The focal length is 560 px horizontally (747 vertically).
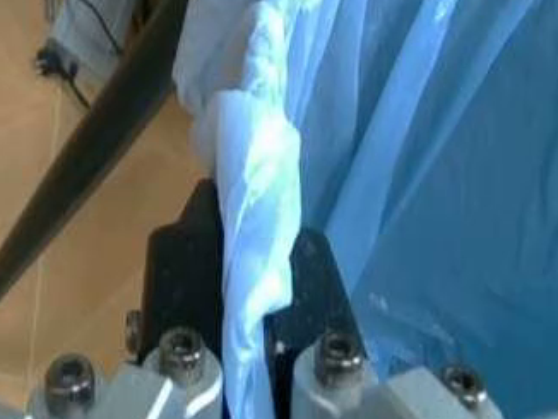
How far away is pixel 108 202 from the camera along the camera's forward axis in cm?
97.3

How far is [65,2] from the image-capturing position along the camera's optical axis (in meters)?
0.995

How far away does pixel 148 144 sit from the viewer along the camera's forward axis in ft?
3.541

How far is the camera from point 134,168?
1038mm

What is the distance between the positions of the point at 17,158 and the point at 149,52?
1.830ft

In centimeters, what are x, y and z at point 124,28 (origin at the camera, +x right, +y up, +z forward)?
(-30.6, 27.1, 106.7)

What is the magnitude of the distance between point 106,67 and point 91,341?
39.1cm

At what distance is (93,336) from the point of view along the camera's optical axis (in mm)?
875

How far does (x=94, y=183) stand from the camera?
0.511 metres

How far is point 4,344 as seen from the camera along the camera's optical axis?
0.771 metres

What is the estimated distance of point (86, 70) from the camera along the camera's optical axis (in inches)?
39.28

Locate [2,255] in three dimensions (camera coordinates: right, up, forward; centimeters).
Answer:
(-31.0, -3.9, 58.1)

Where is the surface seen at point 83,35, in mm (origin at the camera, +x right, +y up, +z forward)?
(-368, 248, 999)

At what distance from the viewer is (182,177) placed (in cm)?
111.2

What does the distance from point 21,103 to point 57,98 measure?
0.071 metres
